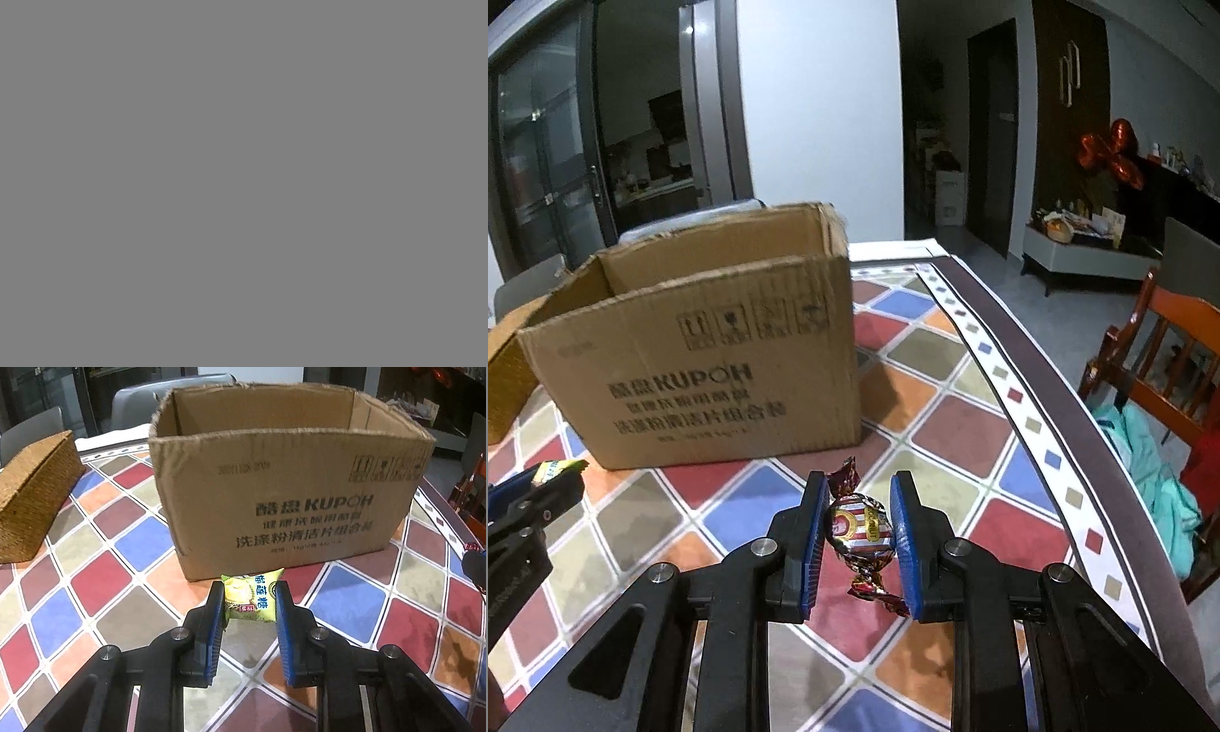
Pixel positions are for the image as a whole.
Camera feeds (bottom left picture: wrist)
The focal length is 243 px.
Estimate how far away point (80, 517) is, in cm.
30.5
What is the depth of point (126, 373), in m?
2.421
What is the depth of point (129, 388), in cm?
54.7
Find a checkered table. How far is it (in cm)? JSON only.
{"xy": [102, 586], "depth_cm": 22.5}
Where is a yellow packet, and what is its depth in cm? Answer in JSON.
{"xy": [251, 597], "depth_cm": 10.8}
